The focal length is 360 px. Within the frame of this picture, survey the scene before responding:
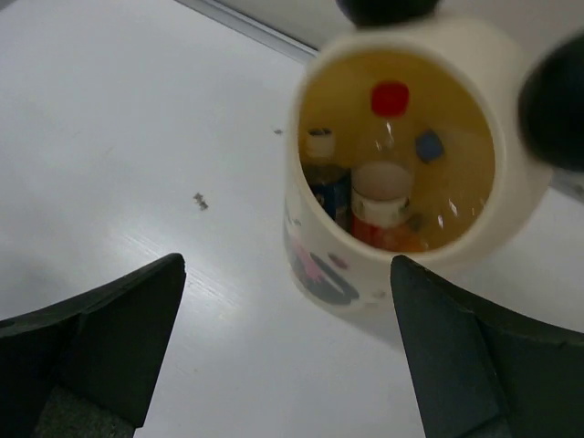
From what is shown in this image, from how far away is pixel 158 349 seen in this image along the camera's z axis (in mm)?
123

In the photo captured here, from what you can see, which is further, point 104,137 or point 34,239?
point 104,137

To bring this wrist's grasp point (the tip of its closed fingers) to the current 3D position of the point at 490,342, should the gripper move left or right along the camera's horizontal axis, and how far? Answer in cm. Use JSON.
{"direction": "right", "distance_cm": 4.4}

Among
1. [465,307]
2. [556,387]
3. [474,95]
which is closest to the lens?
[556,387]

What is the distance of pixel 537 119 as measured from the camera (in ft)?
0.583

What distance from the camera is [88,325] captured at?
0.083 meters

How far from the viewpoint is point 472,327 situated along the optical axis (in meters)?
0.078

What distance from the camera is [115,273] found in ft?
1.593

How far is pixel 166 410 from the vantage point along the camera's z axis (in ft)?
1.404

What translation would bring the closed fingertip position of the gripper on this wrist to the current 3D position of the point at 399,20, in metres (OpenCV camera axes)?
(0.065, -0.135, 0.062)

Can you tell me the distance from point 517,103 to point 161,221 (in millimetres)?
457

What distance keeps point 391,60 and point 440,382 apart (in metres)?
0.196

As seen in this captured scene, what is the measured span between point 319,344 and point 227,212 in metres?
0.225

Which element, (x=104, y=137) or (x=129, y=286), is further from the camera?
(x=104, y=137)

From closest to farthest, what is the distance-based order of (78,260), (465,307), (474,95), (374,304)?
(465,307)
(474,95)
(374,304)
(78,260)

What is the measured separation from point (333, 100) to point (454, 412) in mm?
230

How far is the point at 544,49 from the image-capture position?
0.443m

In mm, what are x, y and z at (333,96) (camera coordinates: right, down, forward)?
(25, -90, 267)

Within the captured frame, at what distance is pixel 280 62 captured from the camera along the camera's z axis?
0.632m

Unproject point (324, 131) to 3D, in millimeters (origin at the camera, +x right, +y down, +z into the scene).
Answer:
(20, -69, 291)

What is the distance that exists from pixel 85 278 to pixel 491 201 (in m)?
0.496

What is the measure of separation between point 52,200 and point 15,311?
15.9cm

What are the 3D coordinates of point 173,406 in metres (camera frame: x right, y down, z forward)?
(-0.153, 0.230, 0.430)

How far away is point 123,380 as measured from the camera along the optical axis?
9.9cm

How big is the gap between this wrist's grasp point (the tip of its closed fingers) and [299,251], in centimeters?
21.4

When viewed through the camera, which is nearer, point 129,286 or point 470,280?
point 129,286

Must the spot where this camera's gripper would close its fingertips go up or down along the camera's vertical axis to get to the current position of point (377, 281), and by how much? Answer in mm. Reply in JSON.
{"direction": "down", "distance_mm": 34}
